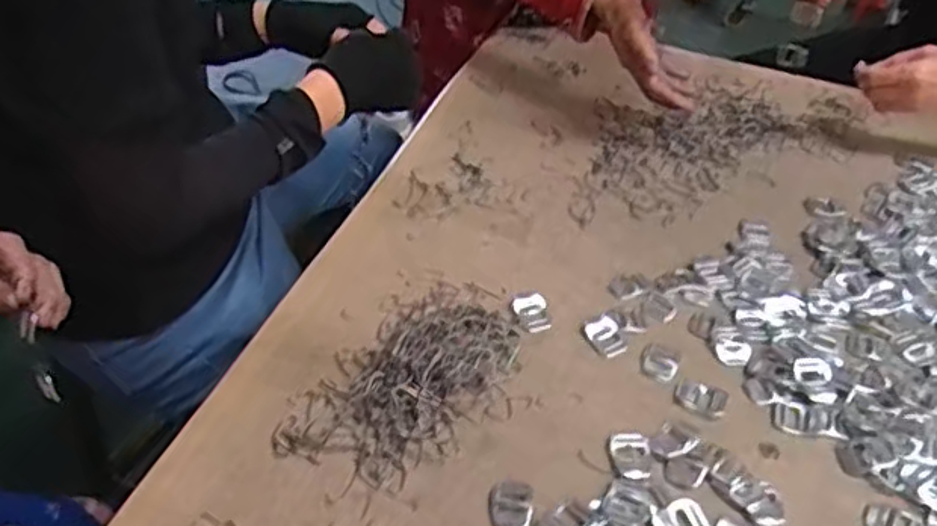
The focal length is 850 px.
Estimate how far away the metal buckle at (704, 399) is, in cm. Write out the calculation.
Endpoints: (674, 390), (724, 408)
True size: about 4.3 cm
Apparent size = sqrt((724 - 674)^2 + (408 - 390)^2) = 53 px
Depth = focal length * true size / apparent size = 850 * 4.3 / 53 = 69.0 cm
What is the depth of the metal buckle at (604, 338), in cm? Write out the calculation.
Endpoints: (596, 317), (615, 356)
True size: about 3.7 cm
Apparent size = sqrt((615 - 596)^2 + (356 - 317)^2) = 43 px
Depth = focal length * true size / apparent size = 850 * 3.7 / 43 = 73.1 cm
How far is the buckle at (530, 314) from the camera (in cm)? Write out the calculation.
Endpoints: (525, 292), (535, 333)
True size: about 3.6 cm
Apparent size = sqrt((535 - 525)^2 + (333 - 292)^2) = 42 px
Depth = focal length * true size / apparent size = 850 * 3.6 / 42 = 72.9 cm
